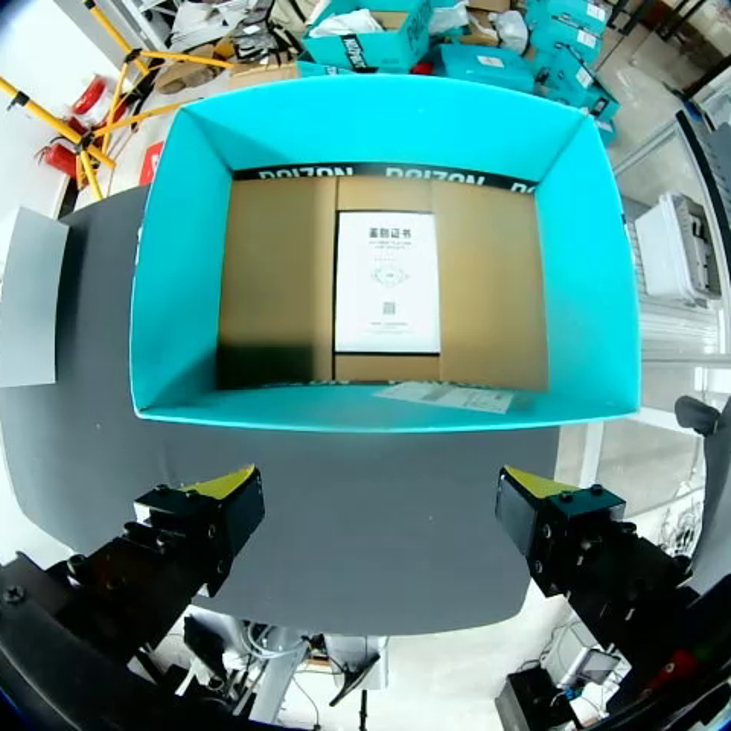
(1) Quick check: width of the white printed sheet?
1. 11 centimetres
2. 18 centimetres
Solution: 1
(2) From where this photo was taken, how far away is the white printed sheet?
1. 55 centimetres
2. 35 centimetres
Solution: 2
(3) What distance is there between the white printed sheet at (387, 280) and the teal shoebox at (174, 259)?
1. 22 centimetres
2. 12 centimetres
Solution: 1
